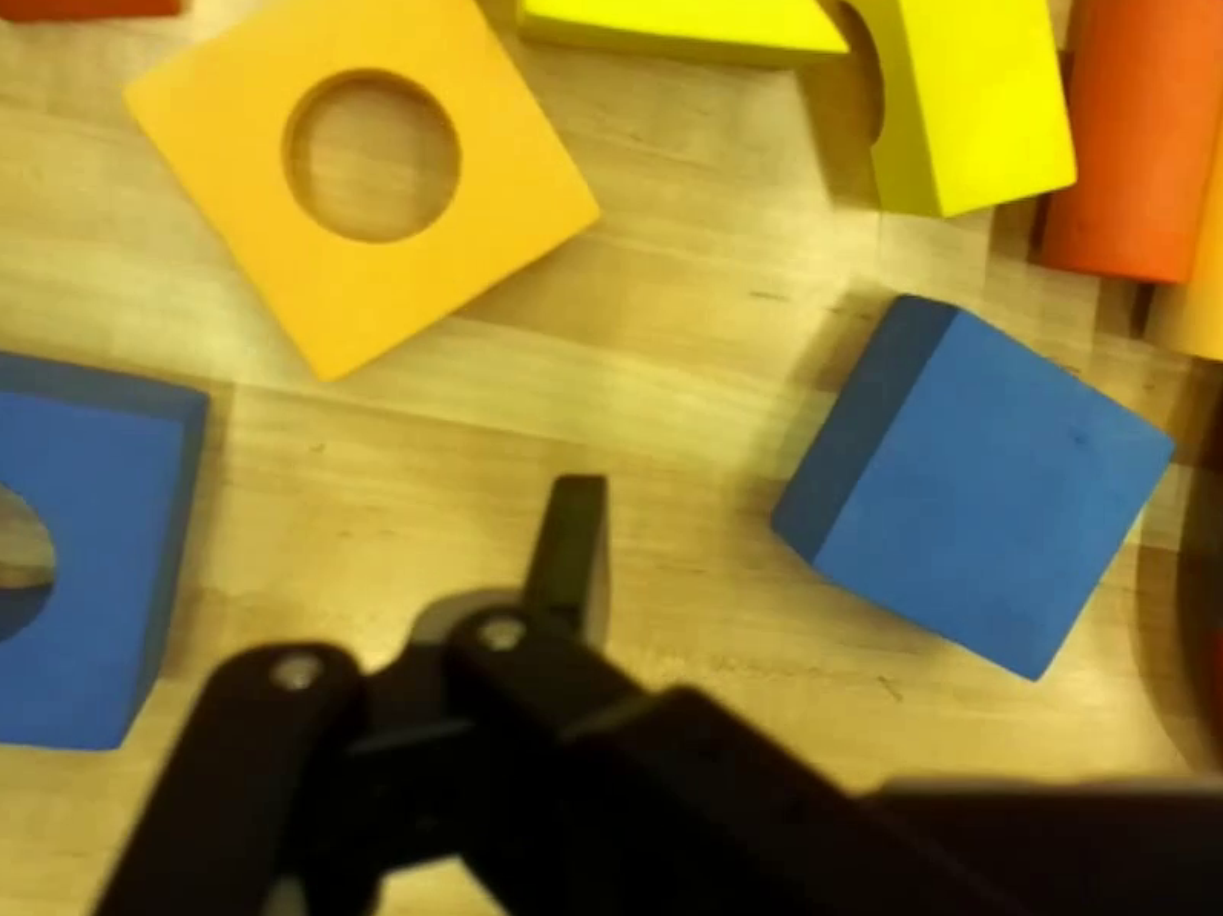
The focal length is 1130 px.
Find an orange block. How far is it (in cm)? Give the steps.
Location: (385, 20)
Edge pixels: (273, 7), (457, 306)
Apparent span = sqrt((457 - 273)^2 + (306 - 7)^2) = 351 px
Real span ≈ 7.4 cm
Depth = focal length * real span / apparent span = 1130 * 7.4 / 351 = 23.8 cm
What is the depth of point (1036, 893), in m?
0.082
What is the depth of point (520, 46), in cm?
27.7
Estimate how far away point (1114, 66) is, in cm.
28.9
